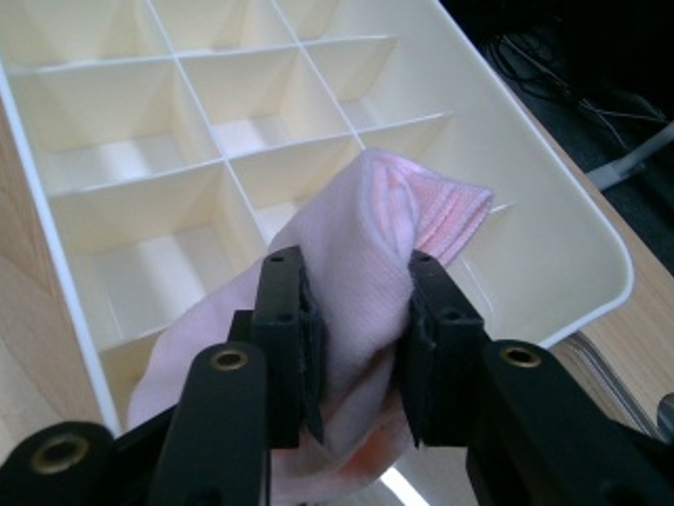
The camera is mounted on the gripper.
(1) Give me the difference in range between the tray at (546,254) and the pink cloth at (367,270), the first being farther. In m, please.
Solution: Approx. 0.127 metres.
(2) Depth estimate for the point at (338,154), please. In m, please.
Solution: Approx. 0.217 metres.
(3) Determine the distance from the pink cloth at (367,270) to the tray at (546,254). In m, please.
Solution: Approx. 0.155 metres.
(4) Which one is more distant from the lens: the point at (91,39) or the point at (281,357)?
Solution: The point at (91,39).
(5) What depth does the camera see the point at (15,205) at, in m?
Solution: Approx. 0.191 metres.
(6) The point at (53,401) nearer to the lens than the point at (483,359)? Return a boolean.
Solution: False
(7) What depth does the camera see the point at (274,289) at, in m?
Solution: Approx. 0.081 metres.
